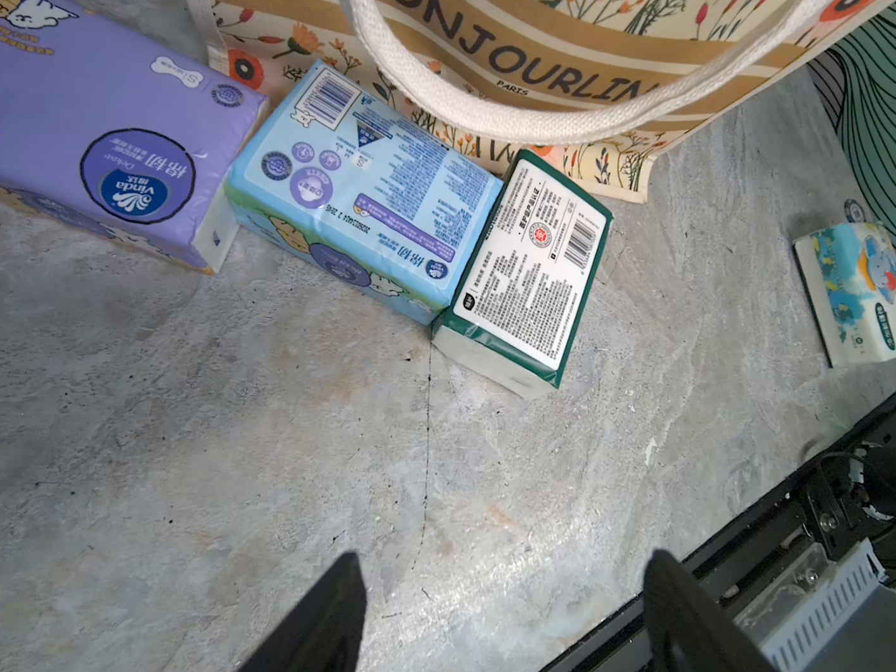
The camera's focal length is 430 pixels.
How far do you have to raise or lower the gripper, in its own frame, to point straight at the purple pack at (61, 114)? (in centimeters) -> up: 7.8 cm
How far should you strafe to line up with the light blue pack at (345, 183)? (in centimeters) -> left: 9.3 cm
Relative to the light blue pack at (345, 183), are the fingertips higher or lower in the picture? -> lower
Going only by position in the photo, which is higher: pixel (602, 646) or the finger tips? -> the finger tips
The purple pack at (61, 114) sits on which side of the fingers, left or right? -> left
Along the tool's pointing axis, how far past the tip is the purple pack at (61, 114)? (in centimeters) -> about 16.4 cm
